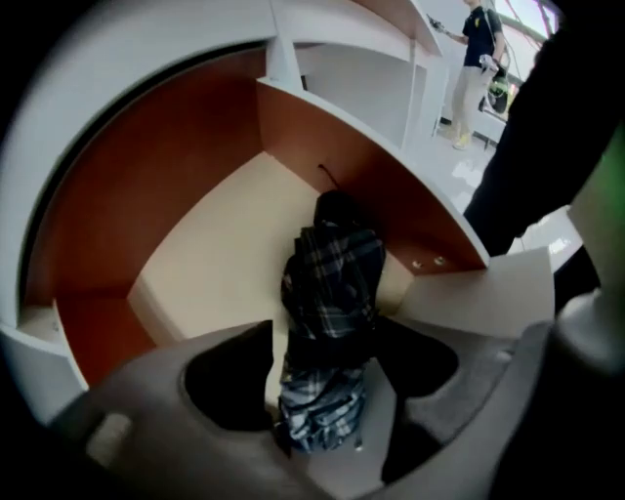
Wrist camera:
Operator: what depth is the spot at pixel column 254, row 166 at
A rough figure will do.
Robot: Roughly 7 inches.
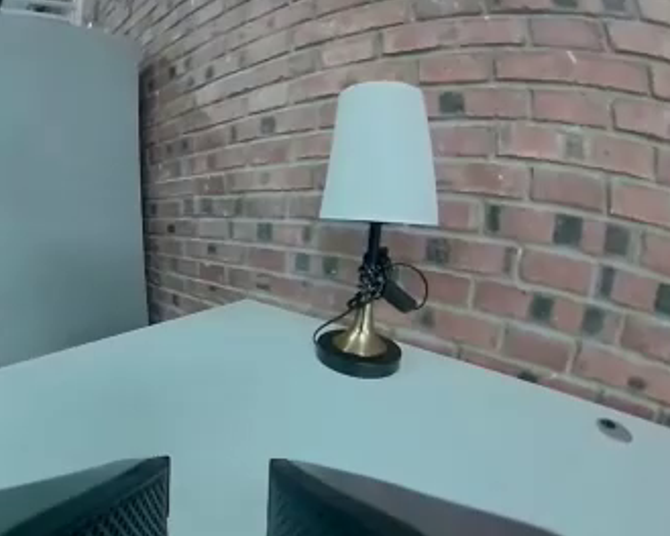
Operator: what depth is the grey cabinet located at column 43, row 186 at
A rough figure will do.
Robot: Roughly 20 inches.
